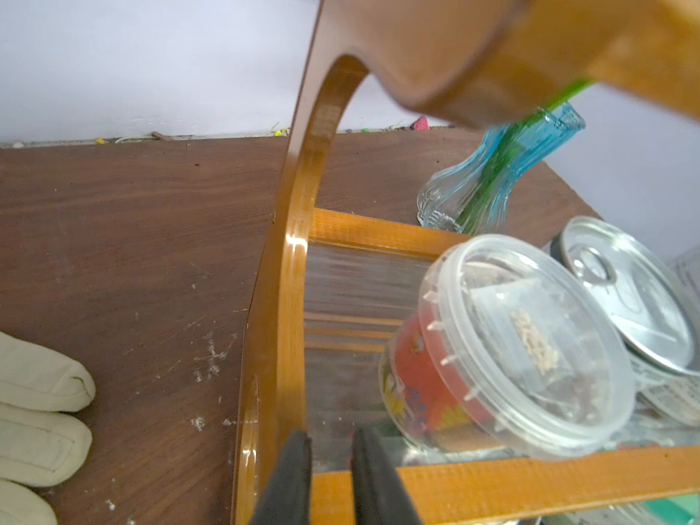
From where the picture was taken, the spot at pixel [269, 112] is about 47.5 cm away.
In camera coordinates, the spot at pixel [178, 251] has a depth of 31.4 cm.
In camera coordinates, the spot at pixel [139, 427] has a depth of 22.7 cm.
The camera is separated from the spot at pixel [157, 393] by 24.2 cm.
